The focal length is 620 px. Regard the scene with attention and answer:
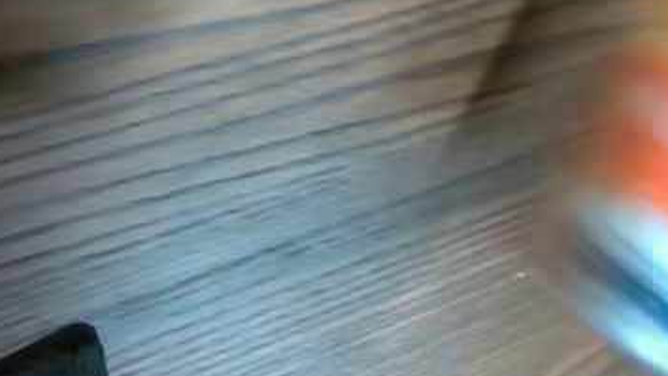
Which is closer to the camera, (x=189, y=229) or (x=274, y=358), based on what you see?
(x=189, y=229)

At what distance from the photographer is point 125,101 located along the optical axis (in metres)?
0.131

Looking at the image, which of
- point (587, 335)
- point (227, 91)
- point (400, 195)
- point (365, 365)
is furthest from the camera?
point (587, 335)

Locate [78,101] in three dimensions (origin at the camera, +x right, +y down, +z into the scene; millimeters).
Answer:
(-50, -18, 128)

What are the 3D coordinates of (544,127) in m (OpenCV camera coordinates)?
(0.060, -0.017, 0.167)

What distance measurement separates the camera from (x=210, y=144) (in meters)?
0.141

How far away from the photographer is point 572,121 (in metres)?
0.169

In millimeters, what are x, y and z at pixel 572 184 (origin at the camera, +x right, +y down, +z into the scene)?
(73, -1, 180)

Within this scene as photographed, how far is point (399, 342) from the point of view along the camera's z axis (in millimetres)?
188

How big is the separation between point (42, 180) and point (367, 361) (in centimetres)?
10.3

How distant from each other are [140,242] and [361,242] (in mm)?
55

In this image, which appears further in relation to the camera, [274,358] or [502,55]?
[274,358]

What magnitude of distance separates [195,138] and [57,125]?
2.7cm

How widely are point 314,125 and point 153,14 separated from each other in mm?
43

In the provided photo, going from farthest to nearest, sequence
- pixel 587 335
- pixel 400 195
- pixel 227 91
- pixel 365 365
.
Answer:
pixel 587 335 > pixel 365 365 > pixel 400 195 > pixel 227 91

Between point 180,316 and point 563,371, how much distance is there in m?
0.142

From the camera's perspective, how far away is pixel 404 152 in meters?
0.157

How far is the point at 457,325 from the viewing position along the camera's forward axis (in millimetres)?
193

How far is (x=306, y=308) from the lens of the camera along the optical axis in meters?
0.171

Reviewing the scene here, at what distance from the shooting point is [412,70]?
0.481 feet

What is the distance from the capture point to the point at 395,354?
190 mm

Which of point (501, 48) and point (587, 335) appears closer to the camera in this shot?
point (501, 48)

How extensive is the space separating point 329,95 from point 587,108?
78mm
